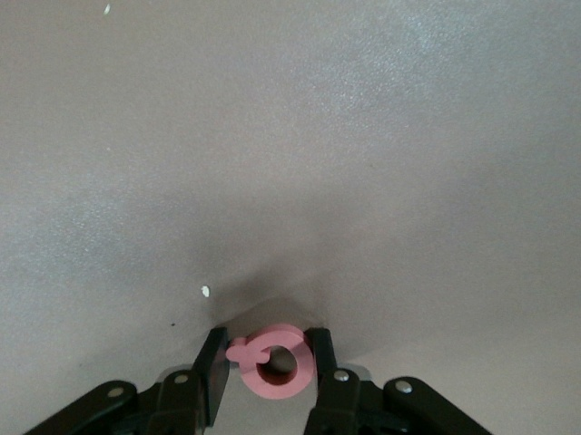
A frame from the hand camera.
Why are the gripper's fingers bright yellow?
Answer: The gripper's fingers aren't yellow; they are black.
camera to the surface at (282,378) distance pls
Use centimeters.
Answer: 15.5 centimetres
How far back from the lens is the surface at (376,246)? Use centimeters.
Answer: 14.9 centimetres
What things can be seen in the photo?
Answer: A pink ring-shaped piece, black gripper fingers, a greyish surface, small white specks
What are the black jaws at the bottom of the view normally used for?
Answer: Gripping and holding objects
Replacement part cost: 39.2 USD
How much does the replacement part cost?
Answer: 39.2 USD
